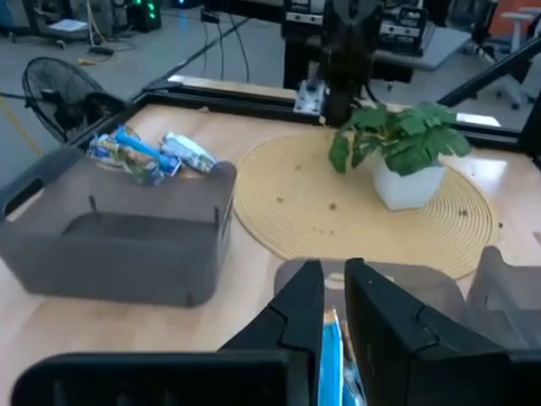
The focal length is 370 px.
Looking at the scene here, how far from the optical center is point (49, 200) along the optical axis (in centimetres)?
38.9

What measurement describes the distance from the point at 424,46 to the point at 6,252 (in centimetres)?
105.5

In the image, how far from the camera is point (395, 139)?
41.3cm

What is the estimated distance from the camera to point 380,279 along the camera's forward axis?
8.9 centimetres

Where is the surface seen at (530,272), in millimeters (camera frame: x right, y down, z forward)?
(239, 64, 316)

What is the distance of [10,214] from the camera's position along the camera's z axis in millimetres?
345

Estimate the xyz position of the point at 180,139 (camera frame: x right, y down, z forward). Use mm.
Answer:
(-134, -96, 565)

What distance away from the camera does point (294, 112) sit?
2.282 feet

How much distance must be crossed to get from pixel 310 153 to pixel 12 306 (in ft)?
1.394

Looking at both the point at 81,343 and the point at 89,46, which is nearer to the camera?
the point at 81,343

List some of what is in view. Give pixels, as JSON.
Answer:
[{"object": "thin blue-and-white bar", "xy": [330, 340]}]

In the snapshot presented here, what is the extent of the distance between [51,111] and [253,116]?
1.692 metres

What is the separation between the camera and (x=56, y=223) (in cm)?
40.3

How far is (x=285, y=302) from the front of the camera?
3.01 inches

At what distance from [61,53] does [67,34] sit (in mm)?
477

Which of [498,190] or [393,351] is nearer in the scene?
[393,351]

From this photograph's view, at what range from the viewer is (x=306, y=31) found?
49.7 cm

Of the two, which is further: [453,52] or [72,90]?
[72,90]
